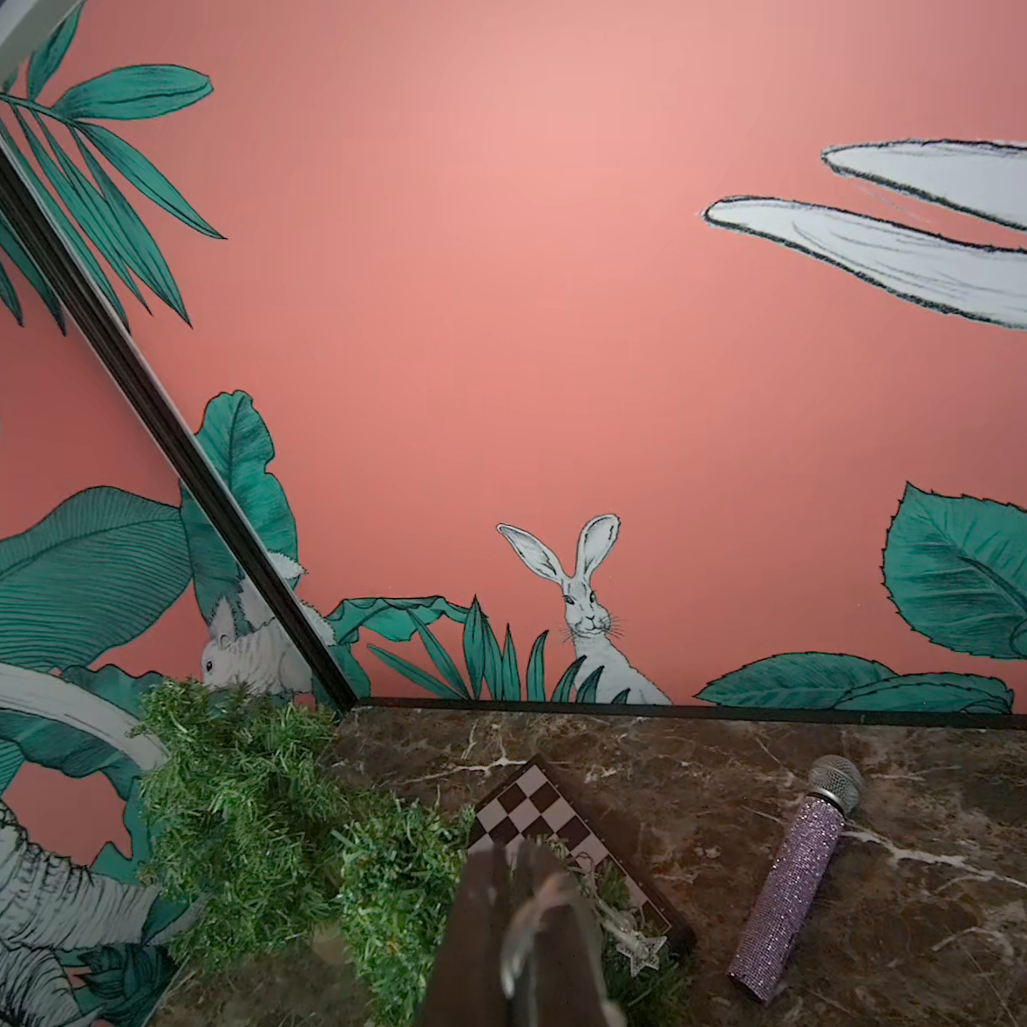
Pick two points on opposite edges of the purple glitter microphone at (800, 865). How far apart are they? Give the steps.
Real size ≈ 23.1 cm
Endpoints: (747, 990), (846, 758)
Size in pixels = √((846 − 747)² + (990 − 758)²) = 252 px
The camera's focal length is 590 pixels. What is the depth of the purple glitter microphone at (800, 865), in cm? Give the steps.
Distance from the camera = focal length × real size ÷ size in pixels = 590 × 23.1 ÷ 252 = 54.1 cm
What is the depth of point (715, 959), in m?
0.553
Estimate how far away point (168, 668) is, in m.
0.856
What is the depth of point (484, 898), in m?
0.078
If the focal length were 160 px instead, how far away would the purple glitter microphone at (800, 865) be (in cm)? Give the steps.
Distance from the camera = focal length × real size ÷ size in pixels = 160 × 23.1 ÷ 252 = 14.7 cm
